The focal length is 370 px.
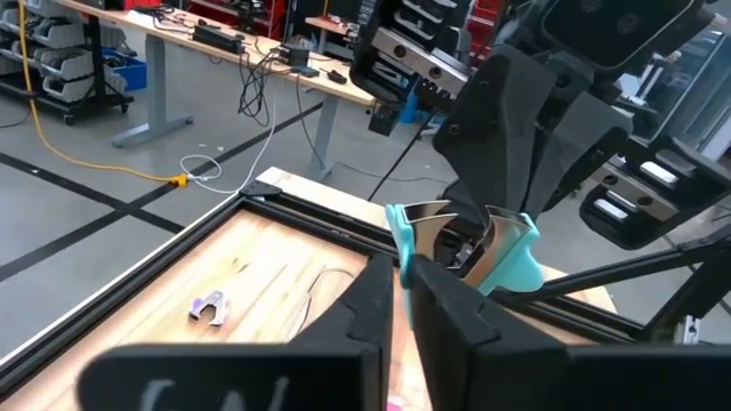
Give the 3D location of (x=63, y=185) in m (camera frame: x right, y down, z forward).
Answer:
(-1.572, -0.121, 1.882)

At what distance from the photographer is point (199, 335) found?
437mm

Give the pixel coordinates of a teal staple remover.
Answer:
[516,270]

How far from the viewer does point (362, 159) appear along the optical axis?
2.968 m

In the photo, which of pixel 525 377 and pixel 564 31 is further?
pixel 564 31

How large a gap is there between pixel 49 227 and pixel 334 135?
6.797 ft

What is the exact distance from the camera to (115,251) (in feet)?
5.302

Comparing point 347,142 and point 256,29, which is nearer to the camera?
point 256,29

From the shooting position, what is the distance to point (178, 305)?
0.464m

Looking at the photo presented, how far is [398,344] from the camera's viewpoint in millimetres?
501

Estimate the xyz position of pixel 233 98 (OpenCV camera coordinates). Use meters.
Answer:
(-1.260, -1.027, 3.432)

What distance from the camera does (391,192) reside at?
2.625 m

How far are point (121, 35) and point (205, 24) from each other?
0.974m

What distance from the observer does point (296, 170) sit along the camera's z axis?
262.5 cm

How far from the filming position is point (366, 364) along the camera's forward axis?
38 millimetres

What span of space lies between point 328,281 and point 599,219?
43.1cm

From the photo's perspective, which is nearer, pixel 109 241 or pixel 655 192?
pixel 655 192

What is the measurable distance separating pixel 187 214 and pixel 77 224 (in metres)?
0.472
